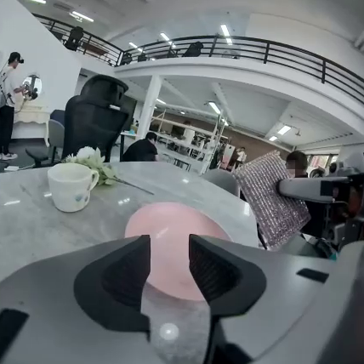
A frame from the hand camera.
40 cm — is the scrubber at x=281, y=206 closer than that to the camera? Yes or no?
Yes

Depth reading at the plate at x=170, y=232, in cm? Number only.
30.6

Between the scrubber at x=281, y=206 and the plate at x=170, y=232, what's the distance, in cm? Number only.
23.8

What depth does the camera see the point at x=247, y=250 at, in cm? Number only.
7.0

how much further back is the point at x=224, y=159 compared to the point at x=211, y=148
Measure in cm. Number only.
228.1

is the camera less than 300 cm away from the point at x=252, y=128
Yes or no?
No

